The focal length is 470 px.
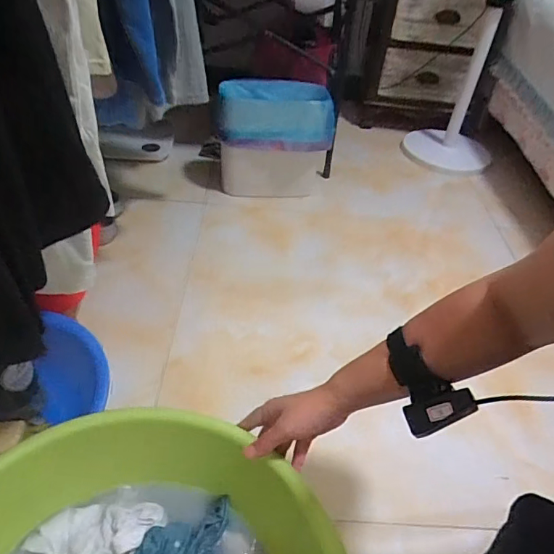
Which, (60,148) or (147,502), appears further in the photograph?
(147,502)

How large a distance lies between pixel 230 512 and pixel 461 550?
32.2 centimetres

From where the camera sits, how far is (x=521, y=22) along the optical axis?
132.9 centimetres

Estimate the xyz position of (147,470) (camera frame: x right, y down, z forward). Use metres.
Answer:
(-0.168, 0.250, 0.600)

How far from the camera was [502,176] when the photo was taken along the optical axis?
4.821 feet

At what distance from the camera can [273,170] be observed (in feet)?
3.931

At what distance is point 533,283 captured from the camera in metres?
0.398

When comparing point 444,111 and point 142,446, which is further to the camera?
point 444,111

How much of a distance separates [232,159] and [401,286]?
516 millimetres

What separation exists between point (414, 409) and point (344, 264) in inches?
26.14

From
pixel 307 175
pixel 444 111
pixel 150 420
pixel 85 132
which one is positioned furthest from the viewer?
pixel 444 111

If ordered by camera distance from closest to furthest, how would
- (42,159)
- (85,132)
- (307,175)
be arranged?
(42,159)
(85,132)
(307,175)

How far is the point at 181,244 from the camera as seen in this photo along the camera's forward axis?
111.7cm

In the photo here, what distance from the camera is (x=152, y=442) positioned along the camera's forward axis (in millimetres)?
585

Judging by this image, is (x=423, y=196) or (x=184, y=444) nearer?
(x=184, y=444)

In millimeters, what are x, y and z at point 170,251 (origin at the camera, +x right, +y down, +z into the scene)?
(-248, -58, 1093)

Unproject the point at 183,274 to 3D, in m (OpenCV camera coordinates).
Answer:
(-0.206, -0.005, 1.034)

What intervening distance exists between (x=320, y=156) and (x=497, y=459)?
82.4 cm

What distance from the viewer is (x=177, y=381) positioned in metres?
0.821

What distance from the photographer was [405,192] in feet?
4.671

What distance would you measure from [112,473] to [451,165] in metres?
1.337

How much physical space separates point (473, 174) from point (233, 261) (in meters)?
0.880

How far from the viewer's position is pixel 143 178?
1260mm
